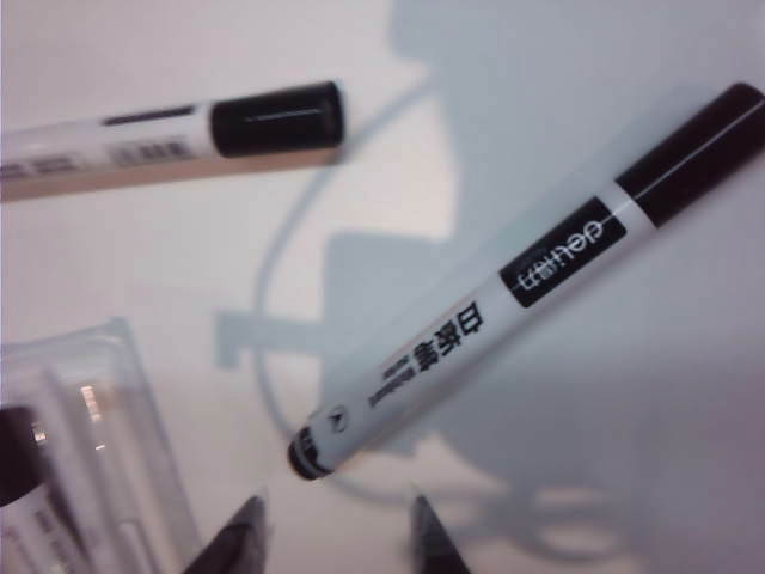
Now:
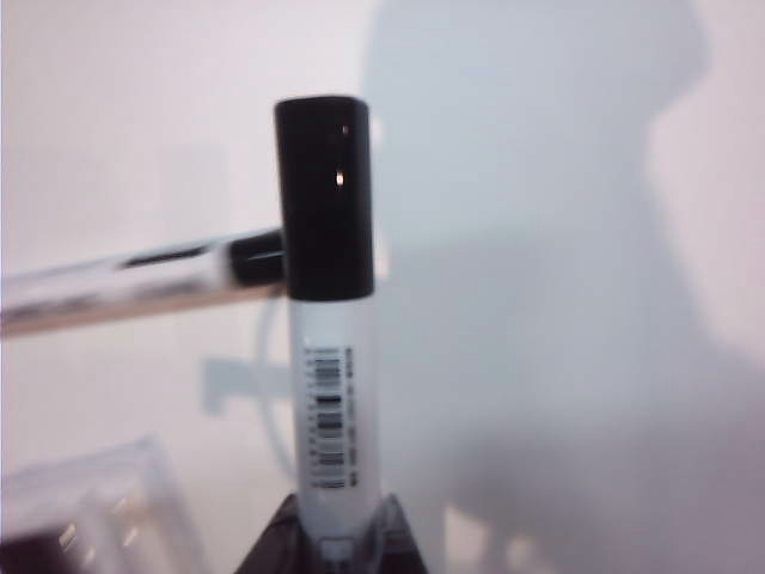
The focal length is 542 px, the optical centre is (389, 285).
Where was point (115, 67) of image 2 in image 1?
out of view
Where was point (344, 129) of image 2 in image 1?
moved
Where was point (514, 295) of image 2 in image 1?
[543, 184]
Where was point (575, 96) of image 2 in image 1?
out of view
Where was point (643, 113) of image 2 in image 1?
out of view
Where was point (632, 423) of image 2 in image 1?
[653, 329]
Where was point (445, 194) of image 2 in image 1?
[479, 64]
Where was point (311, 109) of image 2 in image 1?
moved
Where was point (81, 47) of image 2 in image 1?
out of view
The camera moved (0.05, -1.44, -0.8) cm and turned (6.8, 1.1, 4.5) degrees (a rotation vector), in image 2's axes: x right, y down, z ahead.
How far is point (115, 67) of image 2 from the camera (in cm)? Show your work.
Same point in image 1: out of view, so can't triangulate
Estimated depth ≈ 15.6 cm
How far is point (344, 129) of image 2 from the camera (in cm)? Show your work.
Same point in image 1: it moved, so can't triangulate
Estimated depth ≈ 8.0 cm
